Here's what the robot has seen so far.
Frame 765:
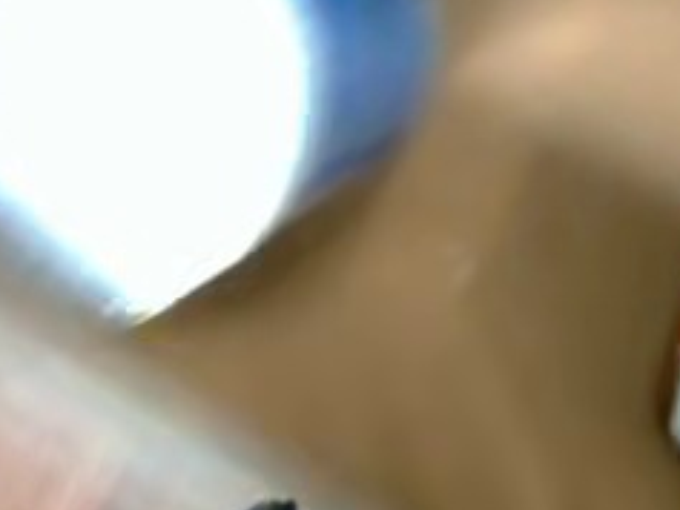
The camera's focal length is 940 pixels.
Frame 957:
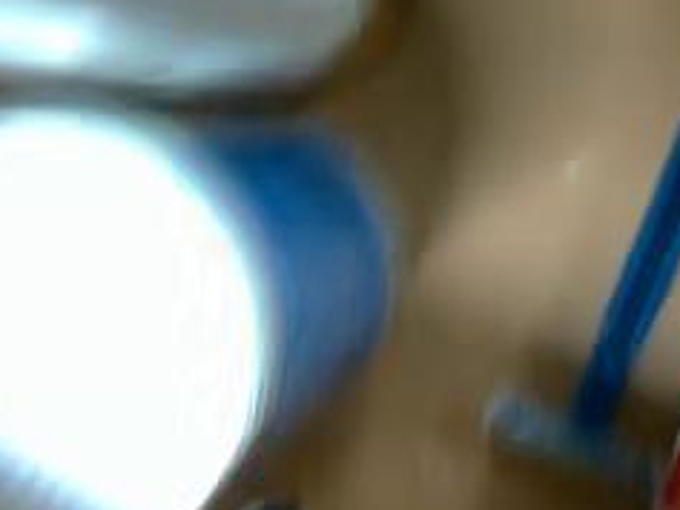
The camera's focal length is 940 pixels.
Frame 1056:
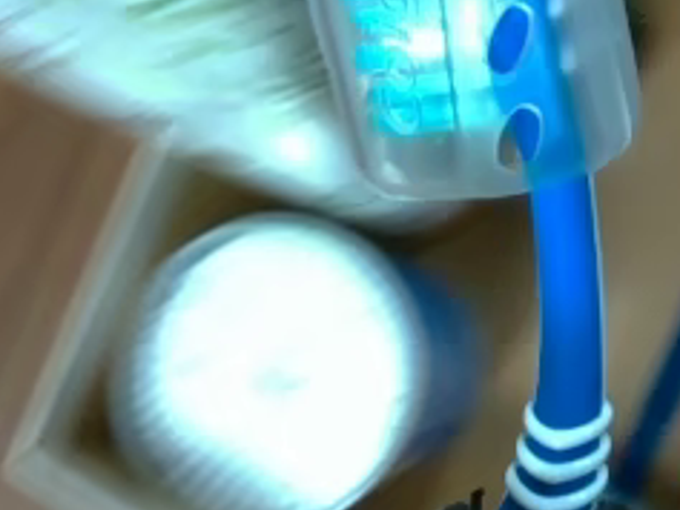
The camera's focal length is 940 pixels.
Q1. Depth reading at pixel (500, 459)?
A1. 30.1 cm

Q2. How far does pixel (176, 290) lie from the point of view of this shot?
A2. 25.7 cm

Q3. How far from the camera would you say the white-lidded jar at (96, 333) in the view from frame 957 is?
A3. 17.5 cm

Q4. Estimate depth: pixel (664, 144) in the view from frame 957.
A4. 20.4 cm

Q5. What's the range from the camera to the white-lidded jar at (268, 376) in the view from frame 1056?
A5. 24.8 cm

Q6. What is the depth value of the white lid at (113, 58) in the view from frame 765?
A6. 16.2 cm

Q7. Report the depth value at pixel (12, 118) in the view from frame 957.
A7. 17.3 cm

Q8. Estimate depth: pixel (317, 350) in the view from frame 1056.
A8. 24.3 cm

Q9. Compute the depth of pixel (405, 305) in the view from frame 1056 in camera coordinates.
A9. 23.9 cm

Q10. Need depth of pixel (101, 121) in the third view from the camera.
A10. 37.8 cm

